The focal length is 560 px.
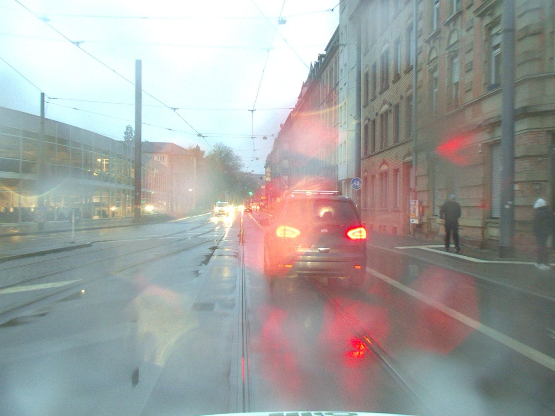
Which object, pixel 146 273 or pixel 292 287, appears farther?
pixel 146 273

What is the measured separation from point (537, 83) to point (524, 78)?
452 millimetres

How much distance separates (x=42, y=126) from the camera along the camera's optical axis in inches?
1528

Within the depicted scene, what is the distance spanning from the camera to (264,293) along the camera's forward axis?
9.40 m

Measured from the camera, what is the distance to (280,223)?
31.5 ft

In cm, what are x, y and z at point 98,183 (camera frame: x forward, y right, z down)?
(4787, -1523, -196)

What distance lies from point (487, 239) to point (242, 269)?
11558 mm

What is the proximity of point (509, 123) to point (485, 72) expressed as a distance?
156 inches

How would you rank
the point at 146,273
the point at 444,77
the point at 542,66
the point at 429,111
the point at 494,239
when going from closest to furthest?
the point at 146,273, the point at 542,66, the point at 494,239, the point at 444,77, the point at 429,111

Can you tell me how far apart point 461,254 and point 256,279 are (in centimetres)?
903

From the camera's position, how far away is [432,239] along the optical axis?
2309 cm

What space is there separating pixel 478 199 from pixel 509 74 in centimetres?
491

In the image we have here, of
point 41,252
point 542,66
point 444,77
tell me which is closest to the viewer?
point 542,66

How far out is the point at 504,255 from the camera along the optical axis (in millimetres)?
15420

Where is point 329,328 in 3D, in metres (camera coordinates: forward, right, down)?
(9.44, 0.88, 1.94)

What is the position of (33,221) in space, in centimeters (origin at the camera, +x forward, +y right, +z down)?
(3803, -1645, 89)

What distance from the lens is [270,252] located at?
377 inches

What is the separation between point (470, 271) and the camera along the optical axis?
12.8m

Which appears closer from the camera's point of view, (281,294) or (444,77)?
(281,294)

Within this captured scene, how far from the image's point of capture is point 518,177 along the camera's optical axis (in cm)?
1624

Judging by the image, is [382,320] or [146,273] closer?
[382,320]

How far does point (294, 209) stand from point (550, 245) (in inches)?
275

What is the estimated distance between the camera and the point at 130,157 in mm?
58198
